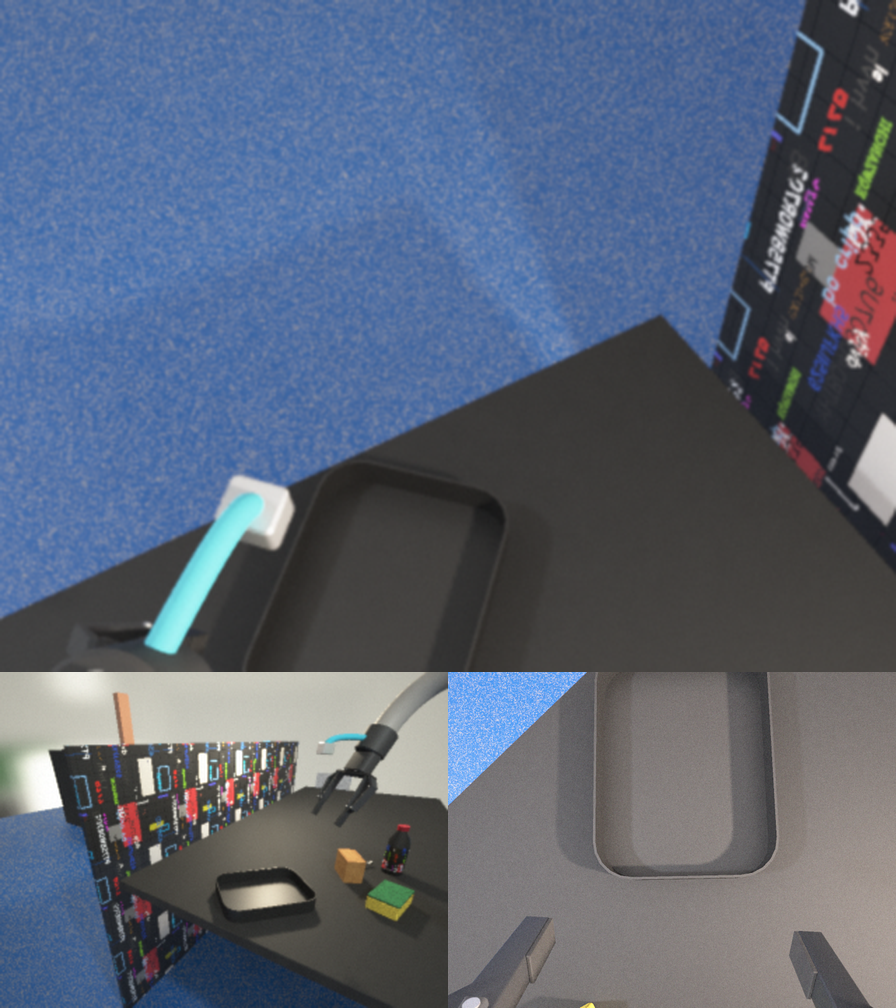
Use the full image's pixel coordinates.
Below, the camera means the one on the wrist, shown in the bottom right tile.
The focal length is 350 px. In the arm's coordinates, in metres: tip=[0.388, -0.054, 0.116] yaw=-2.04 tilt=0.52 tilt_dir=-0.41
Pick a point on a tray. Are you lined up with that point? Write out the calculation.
Tray: at (684, 775)
Spot straight below the gripper: (681, 906)
Offset right in the image ~ -0.003 m
Offset up in the image ~ 0.137 m
Image right, in the arm's axes = (cos(yaw), sin(yaw)) = (cos(-2.04), sin(-2.04)) = (-0.452, -0.892)
Image up, in the arm's axes = (-sin(yaw), cos(yaw)) = (0.892, -0.452)
Move = offset right * image right + offset up * image up = -0.003 * (-0.452, -0.892) + 0.137 * (0.892, -0.452) = (0.124, -0.059) m
New position = tip + move = (0.388, -0.054) + (0.124, -0.059) = (0.512, -0.113) m
Distance to move = sqrt(0.124**2 + (-0.059)**2) = 0.137 m
Lined up (within 0.02 m)? 0.137 >= 0.02, so no
